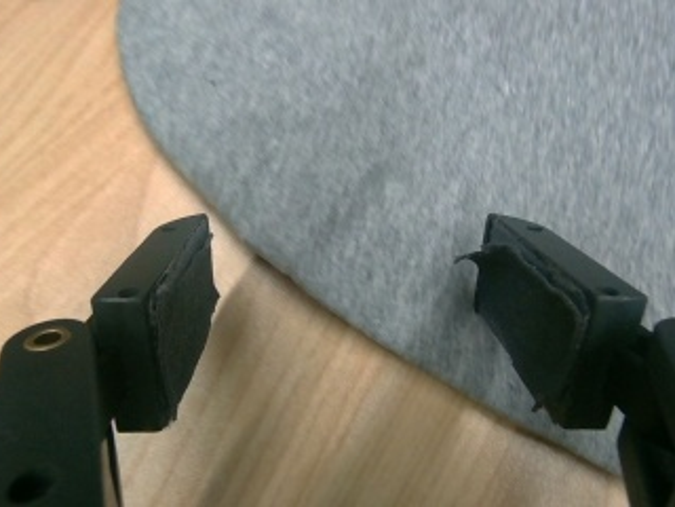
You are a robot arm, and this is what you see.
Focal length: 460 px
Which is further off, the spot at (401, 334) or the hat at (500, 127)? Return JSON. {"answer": "hat at (500, 127)"}
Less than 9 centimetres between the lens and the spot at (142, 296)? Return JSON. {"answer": true}
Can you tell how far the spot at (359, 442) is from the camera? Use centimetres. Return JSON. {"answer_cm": 10}
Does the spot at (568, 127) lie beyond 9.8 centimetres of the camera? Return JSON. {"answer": true}
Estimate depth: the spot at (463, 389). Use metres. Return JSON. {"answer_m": 0.11}
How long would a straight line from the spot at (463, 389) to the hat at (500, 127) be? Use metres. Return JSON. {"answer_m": 0.07}
